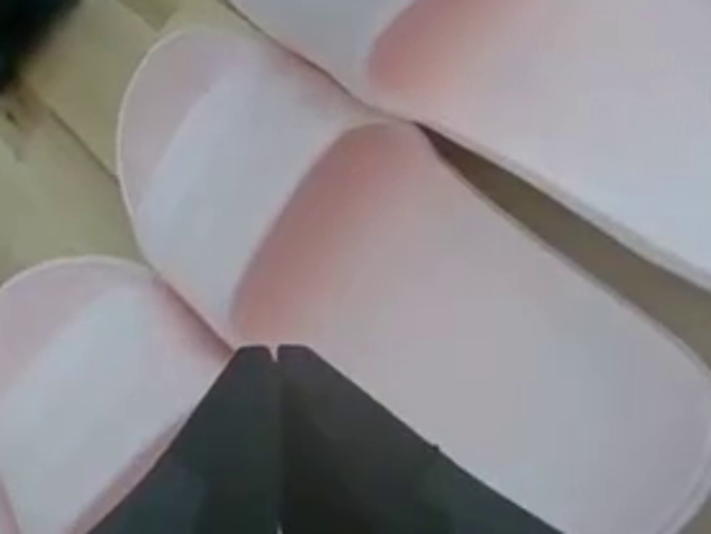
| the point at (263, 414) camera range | 8 cm |
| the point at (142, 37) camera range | 57 cm |
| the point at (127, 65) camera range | 57 cm |
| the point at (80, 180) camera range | 56 cm |
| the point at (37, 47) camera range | 61 cm |
